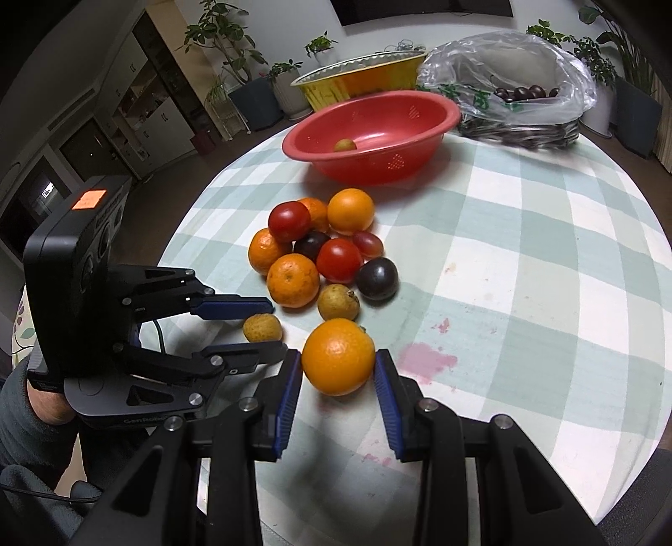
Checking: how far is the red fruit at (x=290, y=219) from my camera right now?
17.1 cm
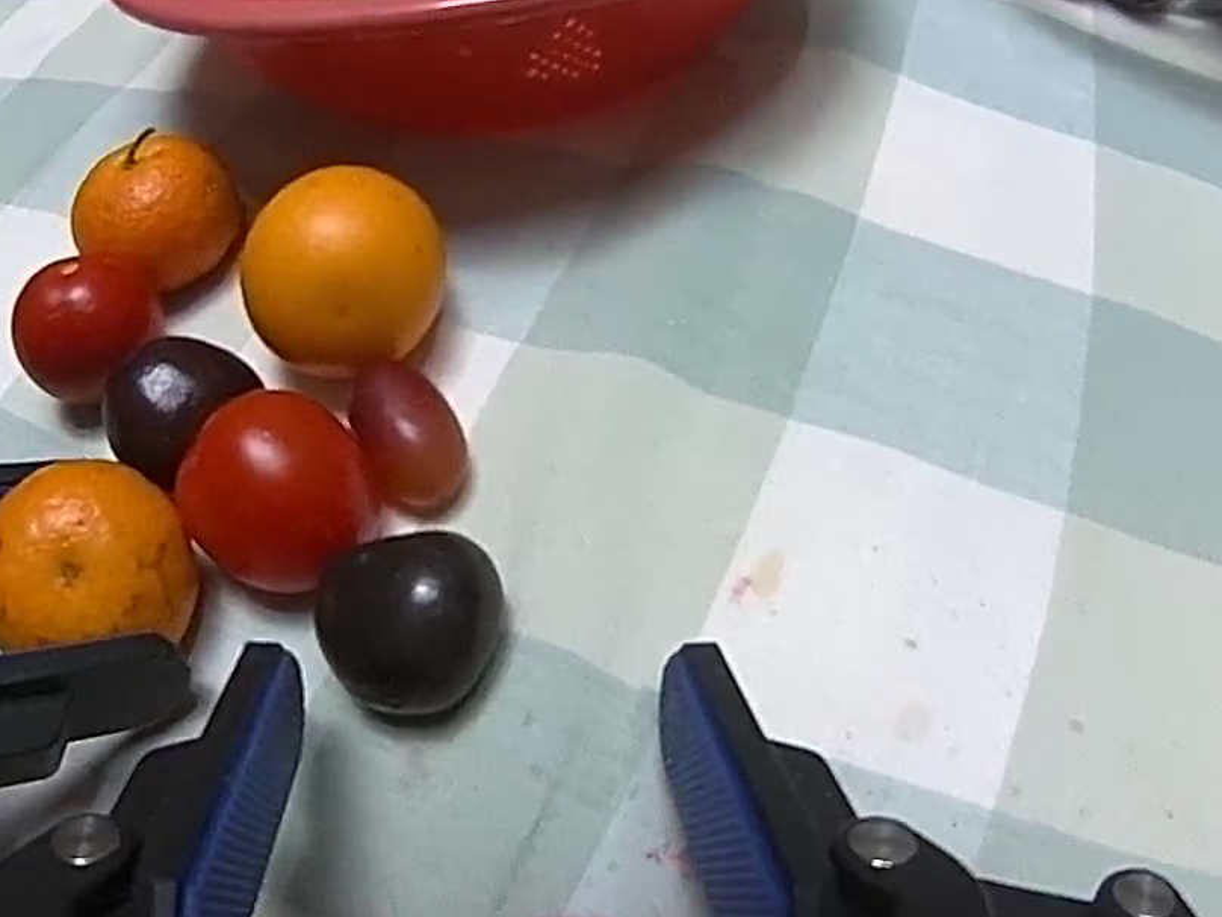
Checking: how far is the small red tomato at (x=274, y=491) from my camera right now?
13.6 cm
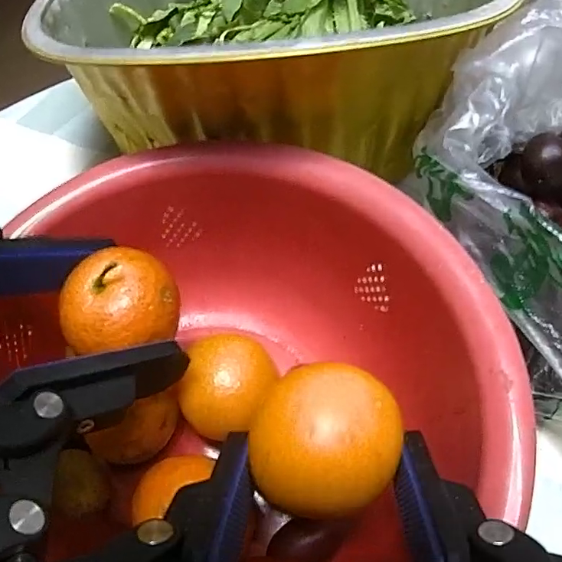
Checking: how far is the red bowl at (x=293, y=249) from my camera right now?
17.0 cm
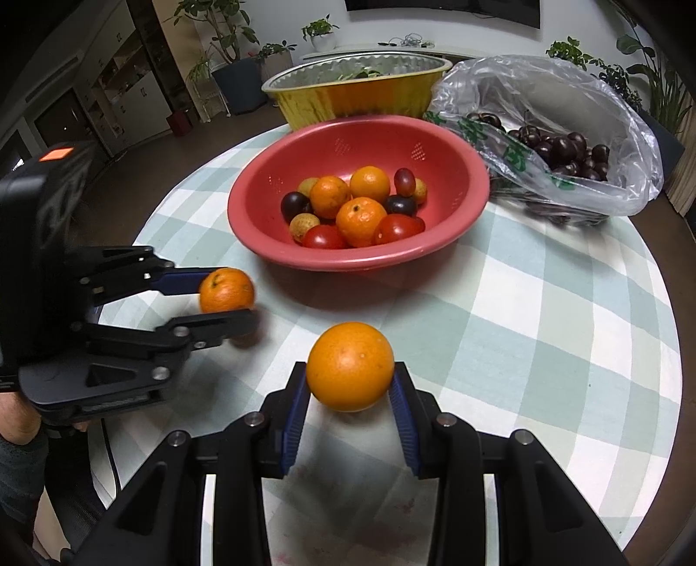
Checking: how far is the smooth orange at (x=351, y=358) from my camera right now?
10.1 cm
